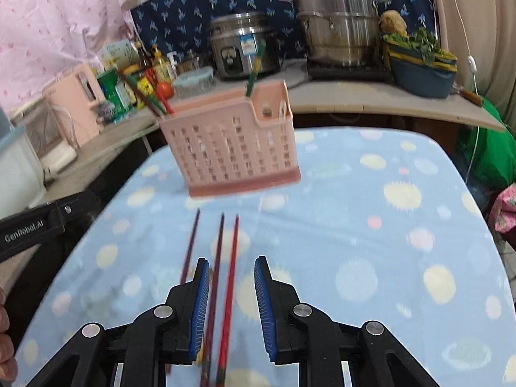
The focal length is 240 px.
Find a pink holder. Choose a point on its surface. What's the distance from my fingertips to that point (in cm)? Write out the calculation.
Where the fingertips would meet: pixel (233, 272), depth ~ 12.9 cm
Pink holder: pixel (230, 142), depth ~ 32.9 cm
Forward = object depth - fingertip depth = 32.9 - 12.9 = 20.0 cm
Right of the fingertips ~ -0.2 cm
Down from the fingertips ~ -12.6 cm
Distance = sqrt(forward**2 + right**2 + down**2) = sqrt(20.0**2 + (-0.2)**2 + (-12.6)**2) = 23.6 cm
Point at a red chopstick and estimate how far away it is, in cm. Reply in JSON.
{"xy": [220, 384], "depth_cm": 17.8}
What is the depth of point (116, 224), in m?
0.41
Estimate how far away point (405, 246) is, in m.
0.23
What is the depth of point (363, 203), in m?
0.29
